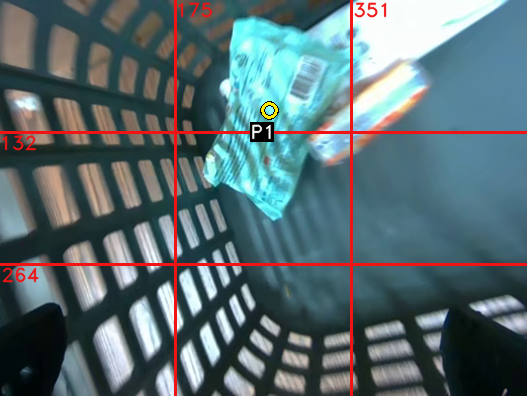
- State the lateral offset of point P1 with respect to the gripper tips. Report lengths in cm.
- 1.4 cm right
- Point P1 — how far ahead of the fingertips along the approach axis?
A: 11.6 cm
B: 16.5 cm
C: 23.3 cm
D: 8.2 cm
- B: 16.5 cm
